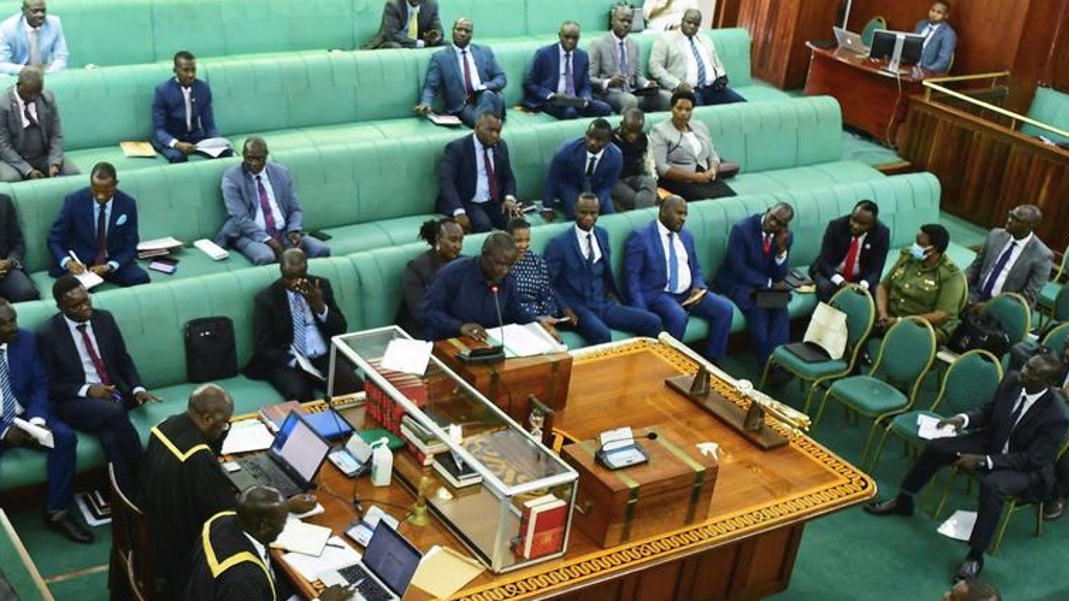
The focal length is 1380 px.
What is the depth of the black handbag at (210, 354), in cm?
776.6
